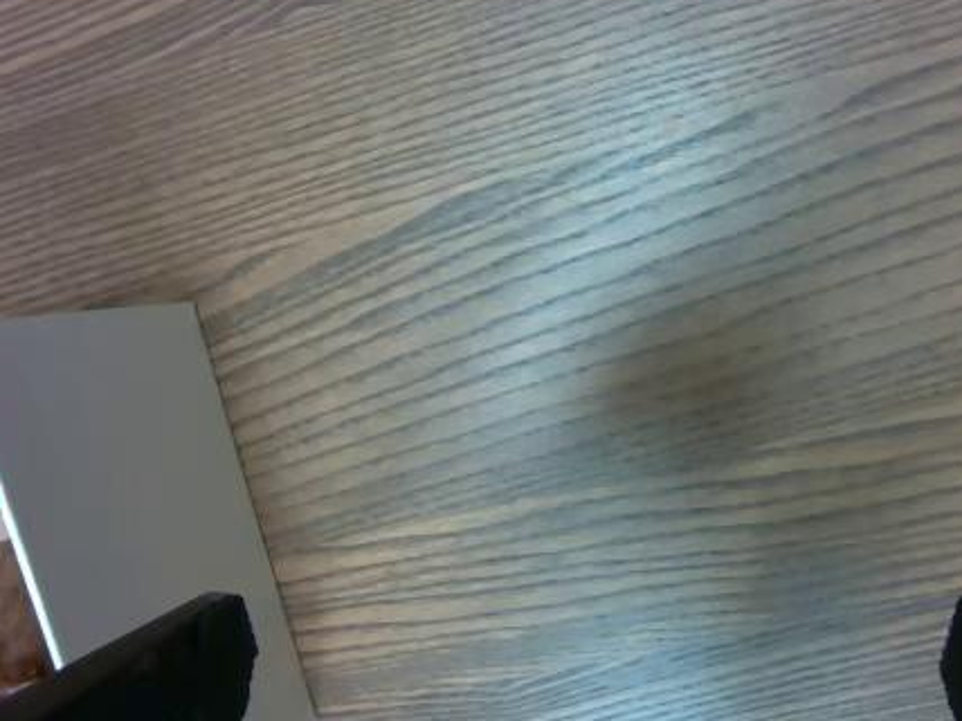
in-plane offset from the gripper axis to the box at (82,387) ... left 158mm / down 27mm
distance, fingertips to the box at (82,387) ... 206mm
